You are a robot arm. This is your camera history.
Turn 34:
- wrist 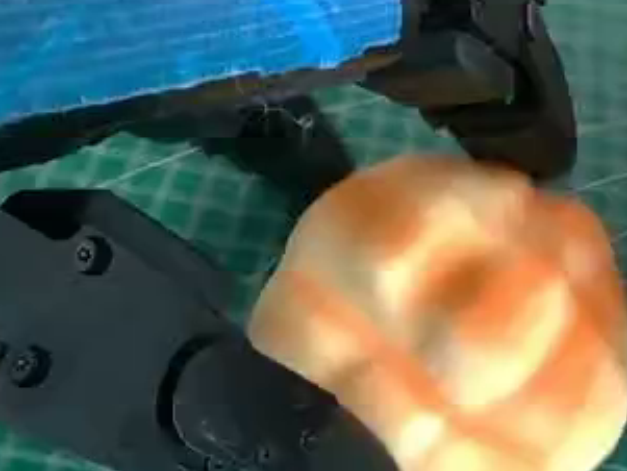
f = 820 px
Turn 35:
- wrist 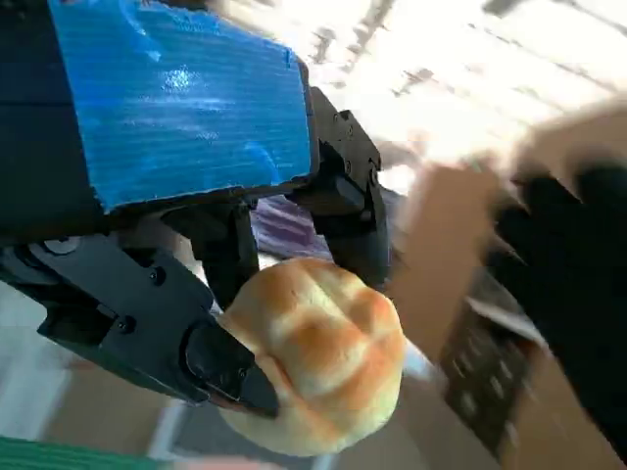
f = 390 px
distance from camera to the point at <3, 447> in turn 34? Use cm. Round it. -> 17
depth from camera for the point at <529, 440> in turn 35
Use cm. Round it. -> 218
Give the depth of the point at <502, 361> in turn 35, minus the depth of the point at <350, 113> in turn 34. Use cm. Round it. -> 246
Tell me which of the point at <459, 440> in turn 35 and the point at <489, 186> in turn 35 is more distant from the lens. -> point at <489, 186> in turn 35
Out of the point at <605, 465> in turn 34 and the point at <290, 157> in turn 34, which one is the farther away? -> point at <290, 157> in turn 34
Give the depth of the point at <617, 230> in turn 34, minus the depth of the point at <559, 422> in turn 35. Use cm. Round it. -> -183
